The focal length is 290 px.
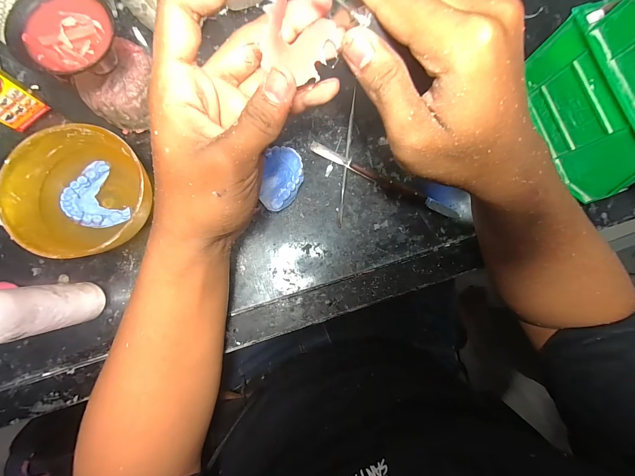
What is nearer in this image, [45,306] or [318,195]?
[45,306]

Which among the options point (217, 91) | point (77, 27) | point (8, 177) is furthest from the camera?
point (8, 177)

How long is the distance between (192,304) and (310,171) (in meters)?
0.181

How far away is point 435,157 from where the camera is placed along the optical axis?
0.159 m

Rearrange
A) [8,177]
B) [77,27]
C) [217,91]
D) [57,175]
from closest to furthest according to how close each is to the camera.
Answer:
1. [217,91]
2. [77,27]
3. [8,177]
4. [57,175]

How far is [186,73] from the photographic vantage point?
154 millimetres

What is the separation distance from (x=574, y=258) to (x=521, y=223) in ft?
0.216

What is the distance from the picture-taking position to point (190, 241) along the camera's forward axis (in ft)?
0.587

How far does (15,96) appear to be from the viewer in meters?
0.274

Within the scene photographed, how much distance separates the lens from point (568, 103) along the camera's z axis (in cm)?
29.0

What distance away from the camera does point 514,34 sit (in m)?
0.135

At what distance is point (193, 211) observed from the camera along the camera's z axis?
0.164 metres

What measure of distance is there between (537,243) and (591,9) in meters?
0.222

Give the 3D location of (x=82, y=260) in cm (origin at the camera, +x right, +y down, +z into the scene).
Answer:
(-23.5, 2.3, 29.2)

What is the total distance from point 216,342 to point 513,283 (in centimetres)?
26.5

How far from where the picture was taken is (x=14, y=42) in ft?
0.674

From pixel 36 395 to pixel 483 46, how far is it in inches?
17.27

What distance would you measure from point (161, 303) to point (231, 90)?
146mm

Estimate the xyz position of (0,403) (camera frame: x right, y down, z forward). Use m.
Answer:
(-0.298, 0.156, 0.274)

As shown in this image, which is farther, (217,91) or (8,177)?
(8,177)

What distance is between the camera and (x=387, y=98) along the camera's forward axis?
6.24 inches

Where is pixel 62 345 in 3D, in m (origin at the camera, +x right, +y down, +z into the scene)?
(-0.247, 0.104, 0.282)

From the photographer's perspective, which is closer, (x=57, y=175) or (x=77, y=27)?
(x=77, y=27)
